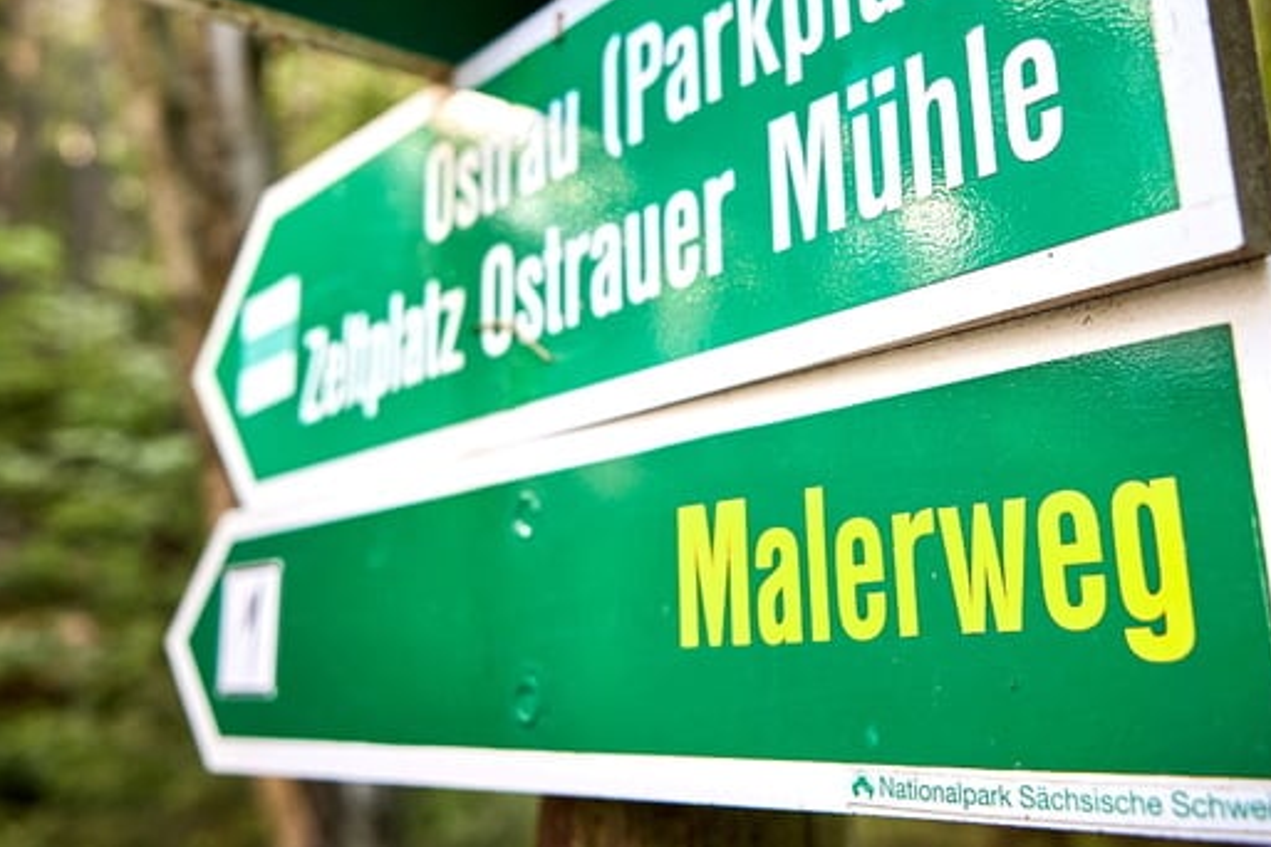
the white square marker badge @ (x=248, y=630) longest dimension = 60 mm
